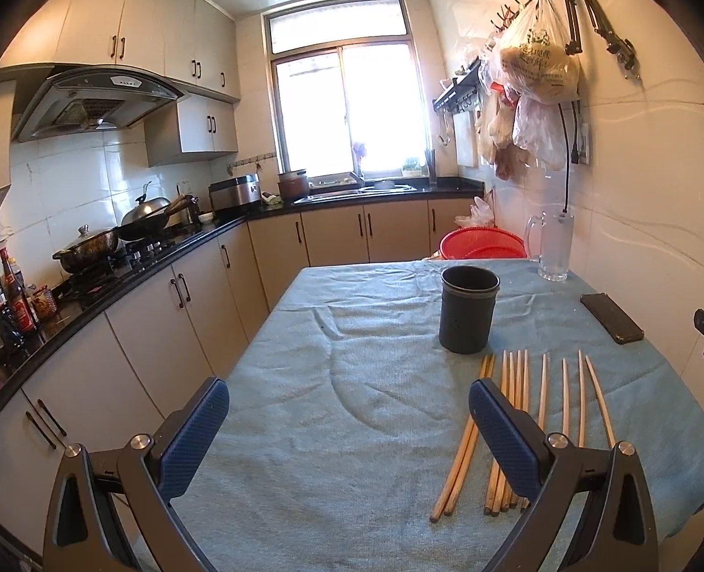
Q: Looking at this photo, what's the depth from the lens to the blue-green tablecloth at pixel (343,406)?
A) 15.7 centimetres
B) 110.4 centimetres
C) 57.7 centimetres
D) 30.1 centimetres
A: D)
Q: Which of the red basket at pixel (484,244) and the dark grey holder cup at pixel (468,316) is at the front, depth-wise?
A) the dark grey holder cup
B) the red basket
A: A)
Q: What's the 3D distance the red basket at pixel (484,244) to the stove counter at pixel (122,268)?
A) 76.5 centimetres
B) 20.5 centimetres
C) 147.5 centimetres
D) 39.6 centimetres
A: C)
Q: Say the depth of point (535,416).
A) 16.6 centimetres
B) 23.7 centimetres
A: B)
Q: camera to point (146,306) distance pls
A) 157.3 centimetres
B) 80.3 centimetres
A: B)
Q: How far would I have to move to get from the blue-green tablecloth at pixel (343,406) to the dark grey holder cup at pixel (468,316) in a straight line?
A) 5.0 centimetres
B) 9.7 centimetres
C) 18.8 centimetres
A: C)
